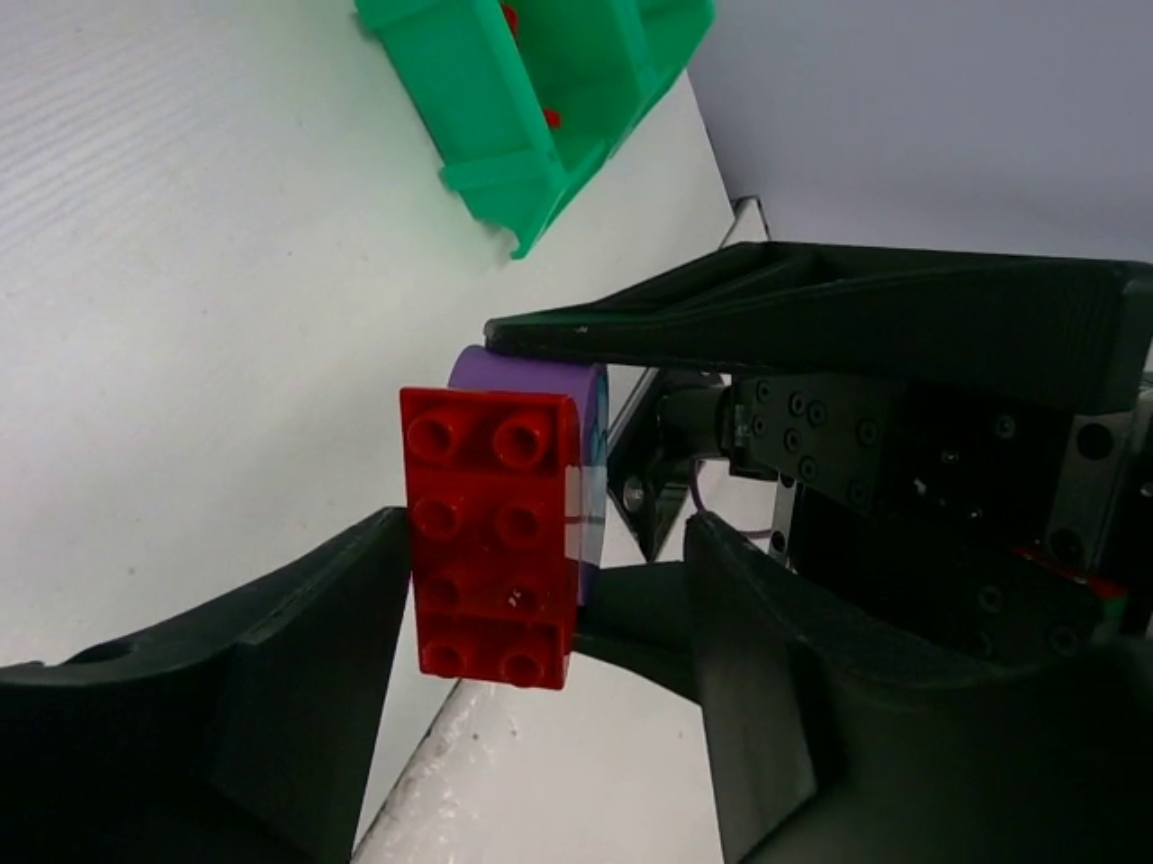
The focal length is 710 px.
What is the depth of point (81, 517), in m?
0.264
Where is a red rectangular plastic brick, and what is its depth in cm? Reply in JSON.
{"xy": [490, 458], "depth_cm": 13.3}
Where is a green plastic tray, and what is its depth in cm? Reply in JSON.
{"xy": [599, 62], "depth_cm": 42.0}
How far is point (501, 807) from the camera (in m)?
0.457
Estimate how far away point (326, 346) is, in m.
0.345
